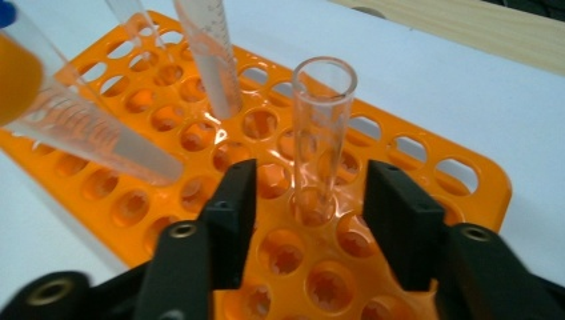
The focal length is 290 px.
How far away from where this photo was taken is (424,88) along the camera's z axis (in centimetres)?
20.6

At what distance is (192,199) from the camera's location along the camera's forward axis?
131 millimetres

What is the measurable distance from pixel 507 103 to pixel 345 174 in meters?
0.142

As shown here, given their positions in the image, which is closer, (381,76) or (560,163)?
(560,163)

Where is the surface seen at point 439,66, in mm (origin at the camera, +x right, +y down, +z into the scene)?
(117, -70, 215)

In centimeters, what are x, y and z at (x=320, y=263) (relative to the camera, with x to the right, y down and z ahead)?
(1.5, 4.0, 11.1)

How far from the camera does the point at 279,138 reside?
141mm

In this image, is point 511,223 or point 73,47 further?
point 73,47

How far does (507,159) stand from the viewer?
0.570ft

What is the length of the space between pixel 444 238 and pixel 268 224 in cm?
6.9

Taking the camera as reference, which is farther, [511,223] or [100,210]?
[511,223]

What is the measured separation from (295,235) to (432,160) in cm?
7.0

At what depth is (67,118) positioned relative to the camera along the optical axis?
0.075 meters

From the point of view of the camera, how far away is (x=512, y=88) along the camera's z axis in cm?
19.8

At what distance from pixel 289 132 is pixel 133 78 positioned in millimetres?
100

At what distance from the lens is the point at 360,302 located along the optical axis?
103 millimetres

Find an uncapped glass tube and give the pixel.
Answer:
[321, 134]

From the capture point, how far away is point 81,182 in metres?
0.137
